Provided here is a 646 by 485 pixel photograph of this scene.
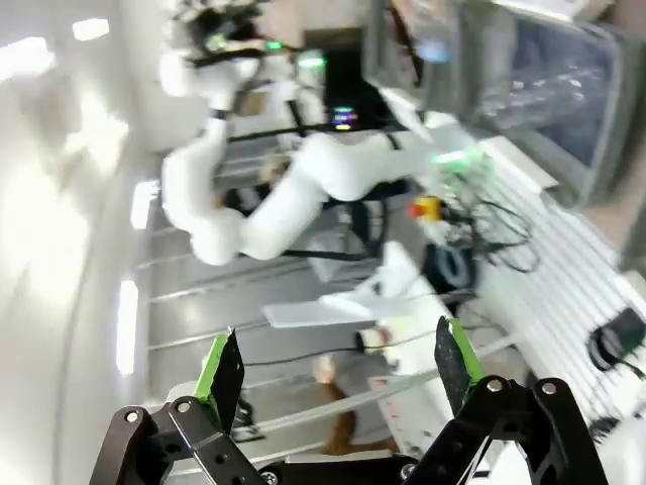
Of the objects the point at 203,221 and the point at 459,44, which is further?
the point at 203,221

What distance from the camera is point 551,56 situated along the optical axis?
0.39 meters

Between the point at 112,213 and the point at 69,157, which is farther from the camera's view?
the point at 112,213

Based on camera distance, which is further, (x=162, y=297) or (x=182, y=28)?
(x=162, y=297)

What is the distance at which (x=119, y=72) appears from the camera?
3.91 m

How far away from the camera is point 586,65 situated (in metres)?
0.34

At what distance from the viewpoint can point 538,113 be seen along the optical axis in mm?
452

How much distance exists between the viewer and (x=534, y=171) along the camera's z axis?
427mm

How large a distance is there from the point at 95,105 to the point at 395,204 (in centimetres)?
305.8

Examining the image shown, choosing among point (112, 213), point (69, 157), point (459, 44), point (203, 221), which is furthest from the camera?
point (112, 213)

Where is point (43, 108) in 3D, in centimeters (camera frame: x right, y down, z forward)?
(-201.6, -101.3, 197.2)

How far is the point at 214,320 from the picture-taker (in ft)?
11.10

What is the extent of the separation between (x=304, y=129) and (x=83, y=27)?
3033 millimetres

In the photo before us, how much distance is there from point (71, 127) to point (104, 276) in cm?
129.6

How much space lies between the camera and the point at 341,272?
2822 mm

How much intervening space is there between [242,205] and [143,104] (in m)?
4.06

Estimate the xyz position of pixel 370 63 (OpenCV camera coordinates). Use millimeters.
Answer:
(109, -423, 763)

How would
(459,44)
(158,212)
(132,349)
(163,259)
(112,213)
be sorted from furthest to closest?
(158,212) → (163,259) → (112,213) → (132,349) → (459,44)

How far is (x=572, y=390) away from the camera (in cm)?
64.1

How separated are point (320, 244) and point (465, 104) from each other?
8.287ft

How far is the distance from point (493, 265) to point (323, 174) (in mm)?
488

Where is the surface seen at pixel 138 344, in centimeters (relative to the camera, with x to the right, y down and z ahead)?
(-167.7, 86.5, 299.5)

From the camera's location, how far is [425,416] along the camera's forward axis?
105.2cm
